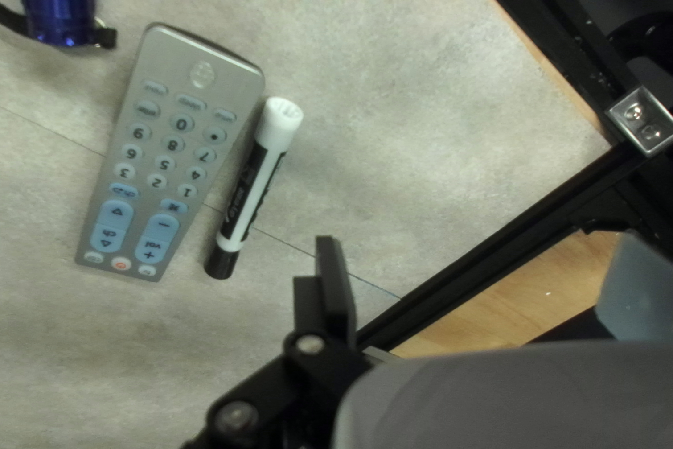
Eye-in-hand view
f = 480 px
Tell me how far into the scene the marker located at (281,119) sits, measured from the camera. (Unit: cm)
approximately 21.6 centimeters
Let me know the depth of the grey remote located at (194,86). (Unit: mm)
approximately 189 millimeters
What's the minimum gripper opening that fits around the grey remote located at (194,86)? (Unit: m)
approximately 0.047 meters
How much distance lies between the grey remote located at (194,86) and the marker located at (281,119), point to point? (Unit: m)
approximately 0.043 meters
